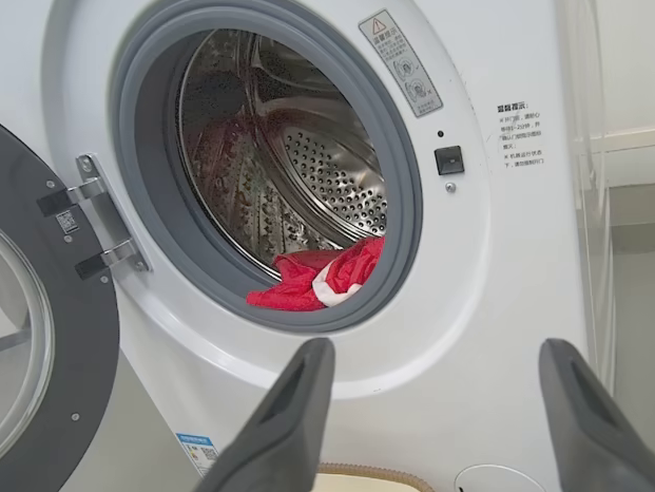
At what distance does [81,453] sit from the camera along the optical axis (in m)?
0.57

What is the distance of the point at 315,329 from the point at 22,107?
374mm

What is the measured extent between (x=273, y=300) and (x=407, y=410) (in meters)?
0.18

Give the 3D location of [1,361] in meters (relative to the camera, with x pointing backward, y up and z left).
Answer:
(-0.521, -0.107, 0.298)

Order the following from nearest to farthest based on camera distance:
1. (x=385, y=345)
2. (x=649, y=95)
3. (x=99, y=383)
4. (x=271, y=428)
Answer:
(x=271, y=428) → (x=385, y=345) → (x=99, y=383) → (x=649, y=95)

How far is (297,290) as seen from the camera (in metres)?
0.58

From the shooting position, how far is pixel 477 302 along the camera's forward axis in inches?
16.85

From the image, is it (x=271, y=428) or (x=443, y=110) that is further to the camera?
(x=443, y=110)

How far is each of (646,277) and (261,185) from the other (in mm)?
742

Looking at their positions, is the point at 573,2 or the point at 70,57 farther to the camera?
the point at 70,57

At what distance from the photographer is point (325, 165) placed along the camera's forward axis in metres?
0.87

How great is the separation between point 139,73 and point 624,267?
919 millimetres

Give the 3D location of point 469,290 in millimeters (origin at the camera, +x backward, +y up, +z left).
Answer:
(-440, -40, -124)

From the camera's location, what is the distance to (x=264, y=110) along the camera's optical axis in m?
0.87

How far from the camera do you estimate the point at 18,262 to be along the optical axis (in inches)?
21.02

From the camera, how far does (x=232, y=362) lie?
0.63m

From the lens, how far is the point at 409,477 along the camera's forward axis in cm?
52.3

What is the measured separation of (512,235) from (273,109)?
0.57 meters

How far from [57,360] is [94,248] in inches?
4.82

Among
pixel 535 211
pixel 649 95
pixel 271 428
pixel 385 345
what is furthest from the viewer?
pixel 649 95

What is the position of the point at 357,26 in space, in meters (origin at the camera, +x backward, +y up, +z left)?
(-0.395, 0.163, -0.023)

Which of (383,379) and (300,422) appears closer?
(300,422)

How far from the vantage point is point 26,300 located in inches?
21.15
